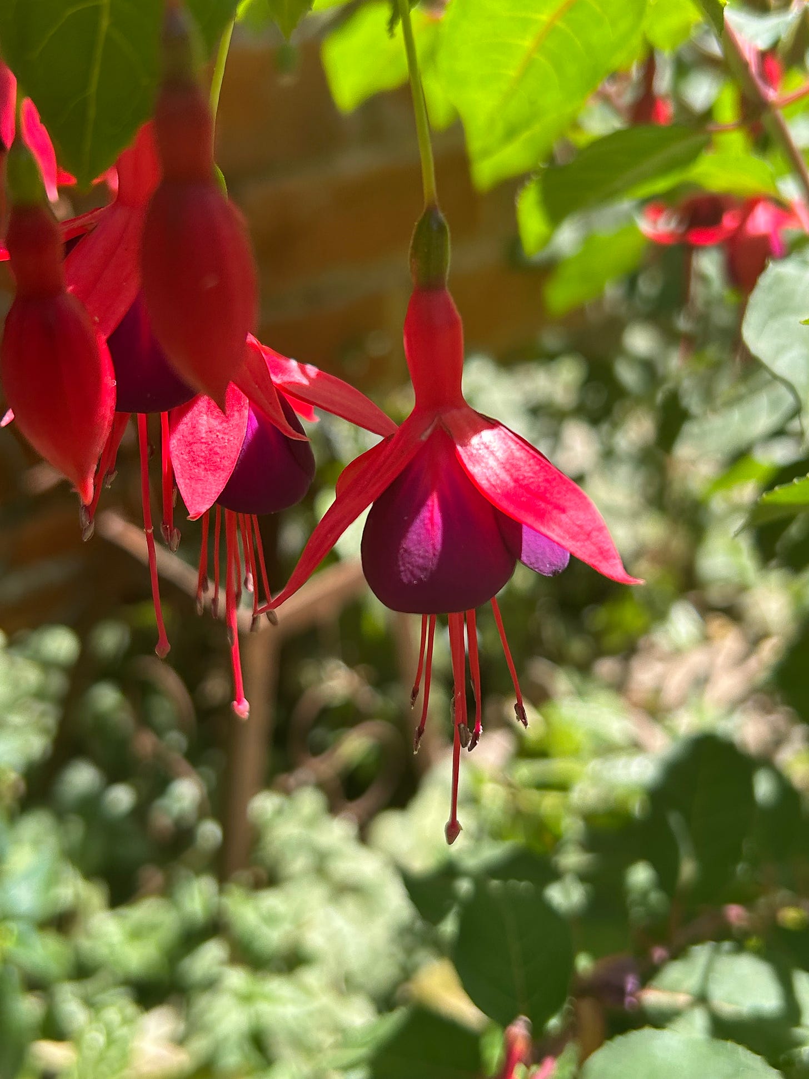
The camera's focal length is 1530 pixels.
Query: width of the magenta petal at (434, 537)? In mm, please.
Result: About 18 mm.
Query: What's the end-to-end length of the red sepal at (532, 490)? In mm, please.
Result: About 34 mm.
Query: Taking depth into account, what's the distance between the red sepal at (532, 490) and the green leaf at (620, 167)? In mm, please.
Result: About 122 mm.
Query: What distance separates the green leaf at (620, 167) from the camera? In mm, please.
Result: About 298 mm.
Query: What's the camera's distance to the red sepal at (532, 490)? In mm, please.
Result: About 199 mm.
